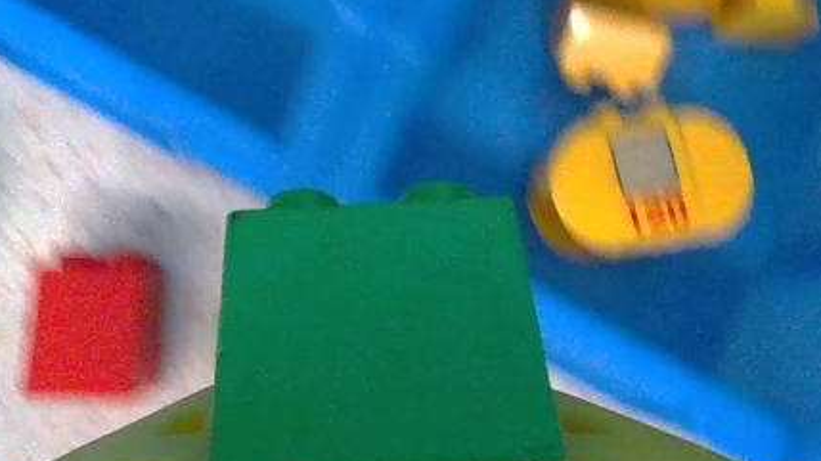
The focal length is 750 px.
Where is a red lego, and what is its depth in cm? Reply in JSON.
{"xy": [96, 347], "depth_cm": 21.4}
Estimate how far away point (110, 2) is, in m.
0.27
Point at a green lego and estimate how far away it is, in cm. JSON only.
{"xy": [385, 404], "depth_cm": 6.9}
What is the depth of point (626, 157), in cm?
22.8
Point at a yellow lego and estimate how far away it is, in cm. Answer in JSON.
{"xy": [653, 180], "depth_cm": 22.8}
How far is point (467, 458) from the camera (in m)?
0.07
